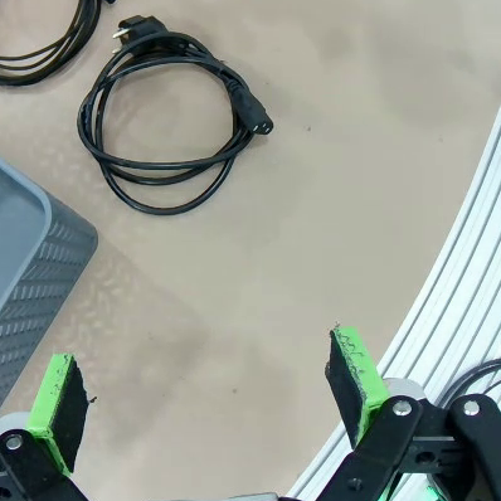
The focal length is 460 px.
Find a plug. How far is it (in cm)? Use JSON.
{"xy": [249, 110], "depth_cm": 37.0}
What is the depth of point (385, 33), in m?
0.42
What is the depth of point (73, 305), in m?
0.40
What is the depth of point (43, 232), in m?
0.29
